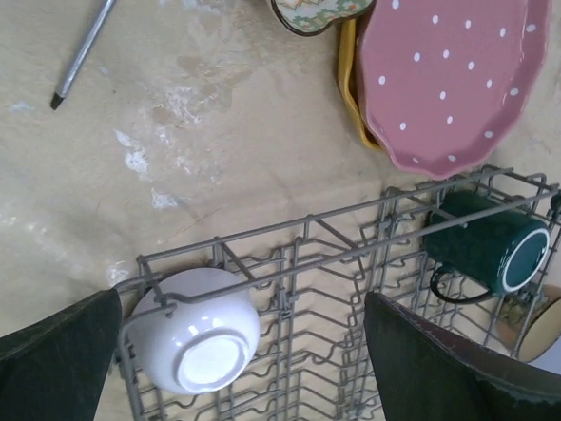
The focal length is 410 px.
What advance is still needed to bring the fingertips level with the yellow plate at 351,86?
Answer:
Estimated 0.204 m.
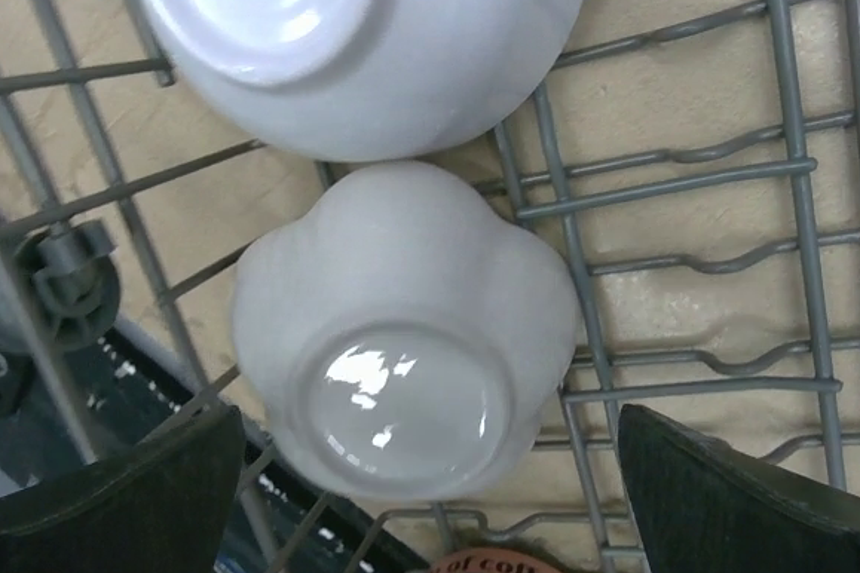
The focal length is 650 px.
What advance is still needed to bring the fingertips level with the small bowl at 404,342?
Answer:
Estimated 0.015 m.
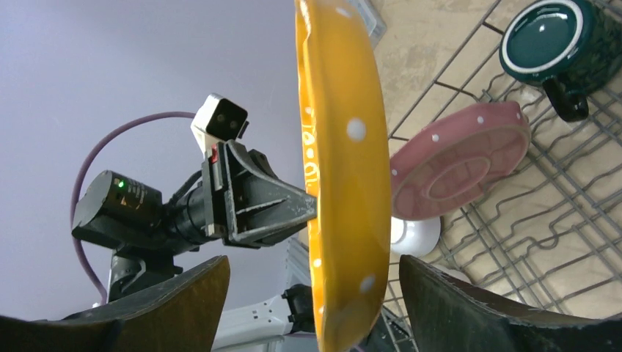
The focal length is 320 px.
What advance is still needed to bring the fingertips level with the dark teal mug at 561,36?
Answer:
Estimated 0.217 m.
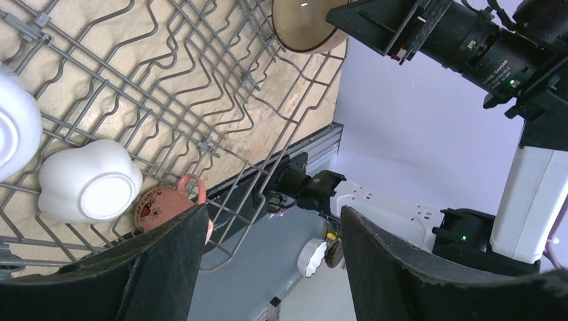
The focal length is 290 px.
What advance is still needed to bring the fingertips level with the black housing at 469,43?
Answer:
Estimated 0.201 m.
